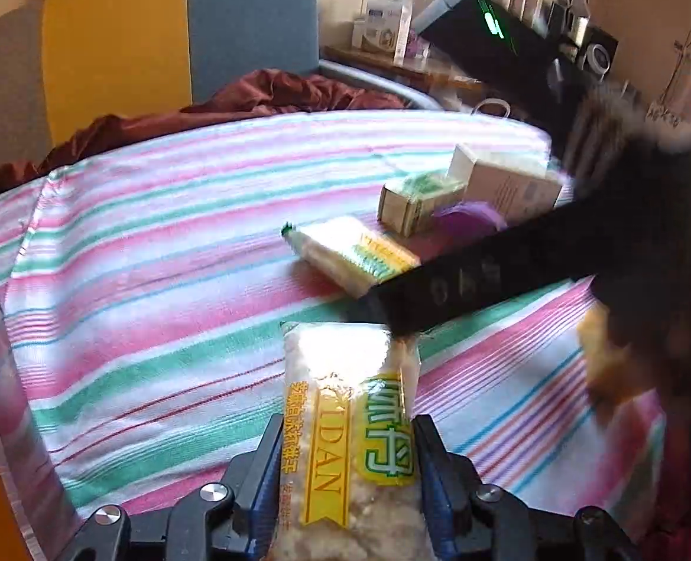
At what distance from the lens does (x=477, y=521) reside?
0.213ft

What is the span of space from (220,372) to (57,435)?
8.8 centimetres

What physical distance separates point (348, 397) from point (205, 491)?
50mm

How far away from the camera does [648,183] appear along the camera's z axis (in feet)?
0.21

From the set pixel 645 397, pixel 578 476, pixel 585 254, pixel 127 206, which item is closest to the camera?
pixel 585 254

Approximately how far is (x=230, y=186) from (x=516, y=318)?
0.791ft

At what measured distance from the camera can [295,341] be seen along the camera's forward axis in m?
0.12

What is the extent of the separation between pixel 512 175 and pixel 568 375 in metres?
0.18

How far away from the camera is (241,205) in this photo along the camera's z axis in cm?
26.6

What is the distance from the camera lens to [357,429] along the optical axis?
0.10 metres

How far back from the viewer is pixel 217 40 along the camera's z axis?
2.440ft

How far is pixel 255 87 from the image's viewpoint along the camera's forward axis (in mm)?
568

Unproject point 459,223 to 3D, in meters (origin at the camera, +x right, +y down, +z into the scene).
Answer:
(0.080, -0.042, 0.247)

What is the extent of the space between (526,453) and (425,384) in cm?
5.9

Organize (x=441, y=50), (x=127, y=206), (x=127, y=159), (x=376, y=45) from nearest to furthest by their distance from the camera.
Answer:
1. (x=441, y=50)
2. (x=127, y=206)
3. (x=127, y=159)
4. (x=376, y=45)

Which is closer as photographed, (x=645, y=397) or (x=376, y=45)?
(x=645, y=397)

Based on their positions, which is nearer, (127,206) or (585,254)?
(585,254)

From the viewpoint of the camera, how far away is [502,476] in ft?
0.42

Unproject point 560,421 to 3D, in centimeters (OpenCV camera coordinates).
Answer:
(10.9, 6.8, 15.1)

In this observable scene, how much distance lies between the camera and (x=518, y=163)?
0.973ft

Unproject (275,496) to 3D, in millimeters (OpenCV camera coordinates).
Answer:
(-19, 56, 82)

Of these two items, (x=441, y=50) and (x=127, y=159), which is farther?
(x=127, y=159)

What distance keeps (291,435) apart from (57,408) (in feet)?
0.42
